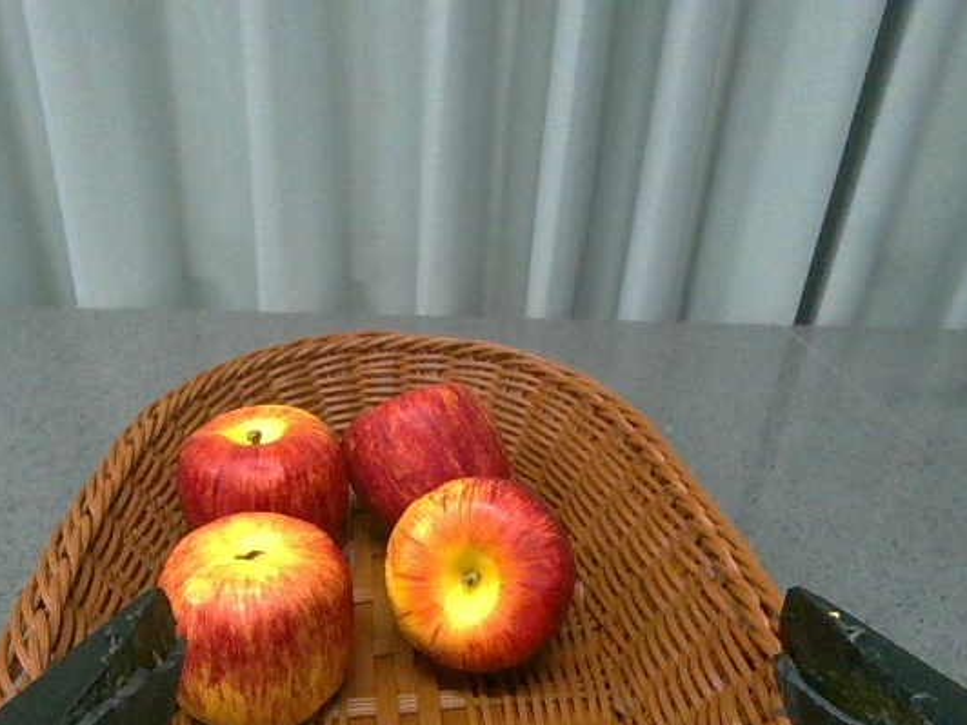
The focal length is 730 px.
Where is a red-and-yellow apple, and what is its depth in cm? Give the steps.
Location: (260, 458)
Edges: (179, 461), (346, 476)
Apparent size = √((346 - 179)² + (476 - 461)²) = 168 px
Physical size ≈ 6.8 cm
Depth = focal length · physical size / apparent size = 730 · 6.8 / 168 = 29.5 cm
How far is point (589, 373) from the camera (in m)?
0.550
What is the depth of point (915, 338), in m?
0.623
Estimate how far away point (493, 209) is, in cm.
63.3
